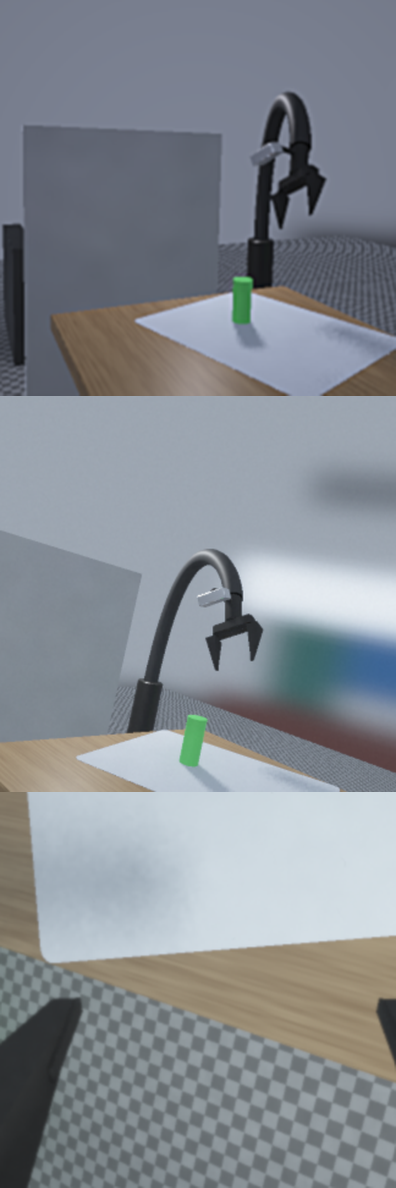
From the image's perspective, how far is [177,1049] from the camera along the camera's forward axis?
1429 mm

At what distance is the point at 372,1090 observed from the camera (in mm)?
1168

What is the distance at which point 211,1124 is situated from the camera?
1396 millimetres

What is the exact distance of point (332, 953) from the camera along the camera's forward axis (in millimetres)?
297

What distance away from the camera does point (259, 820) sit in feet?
1.022

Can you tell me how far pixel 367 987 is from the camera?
0.947 feet

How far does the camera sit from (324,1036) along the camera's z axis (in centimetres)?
30.5

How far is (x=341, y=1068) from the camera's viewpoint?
119.9 cm

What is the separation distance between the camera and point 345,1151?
1.216 m
